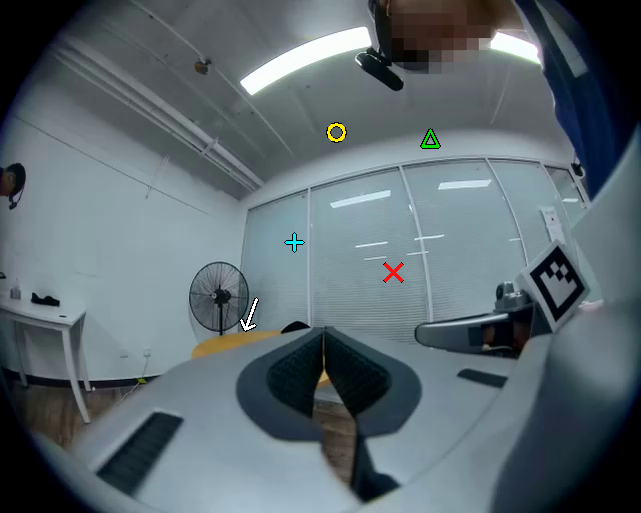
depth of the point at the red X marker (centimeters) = 121
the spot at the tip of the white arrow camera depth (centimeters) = 166
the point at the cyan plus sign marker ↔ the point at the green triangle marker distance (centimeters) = 207
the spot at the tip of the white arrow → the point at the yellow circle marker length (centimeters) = 299
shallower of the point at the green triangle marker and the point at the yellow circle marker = point at the green triangle marker
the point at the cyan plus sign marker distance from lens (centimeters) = 167
